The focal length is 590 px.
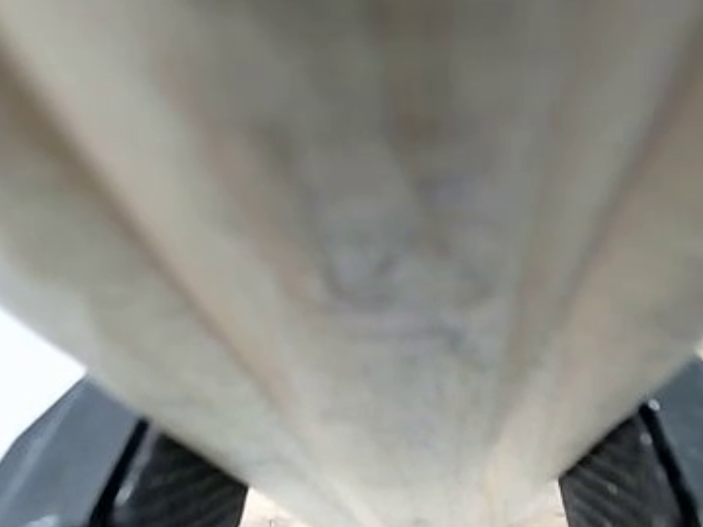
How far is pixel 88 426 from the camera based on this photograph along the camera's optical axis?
0.07 meters

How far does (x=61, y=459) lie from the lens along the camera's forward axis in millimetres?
64

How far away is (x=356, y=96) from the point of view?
3.4 cm

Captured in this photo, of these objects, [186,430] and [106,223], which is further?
[186,430]

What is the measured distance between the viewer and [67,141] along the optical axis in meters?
0.04

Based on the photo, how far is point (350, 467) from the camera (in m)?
0.07

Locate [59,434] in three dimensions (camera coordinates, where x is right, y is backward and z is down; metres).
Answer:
(-0.030, -0.066, 0.018)

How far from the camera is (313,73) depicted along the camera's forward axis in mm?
33

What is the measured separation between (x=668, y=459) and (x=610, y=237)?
0.096 ft

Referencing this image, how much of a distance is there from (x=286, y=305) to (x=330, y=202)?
0.01 metres

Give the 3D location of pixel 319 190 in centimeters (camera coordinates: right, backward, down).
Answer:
(-0.2, -3.8, -0.5)

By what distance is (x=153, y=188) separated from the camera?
0.04m

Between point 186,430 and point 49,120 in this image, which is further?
point 186,430

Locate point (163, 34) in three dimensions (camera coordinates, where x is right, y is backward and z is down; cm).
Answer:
(-1.0, -3.3, -1.2)

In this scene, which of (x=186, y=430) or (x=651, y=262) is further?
(x=186, y=430)

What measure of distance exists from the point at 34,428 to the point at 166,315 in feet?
0.10

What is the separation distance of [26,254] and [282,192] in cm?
1.9

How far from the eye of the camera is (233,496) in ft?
0.26

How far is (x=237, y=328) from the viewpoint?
0.166 feet
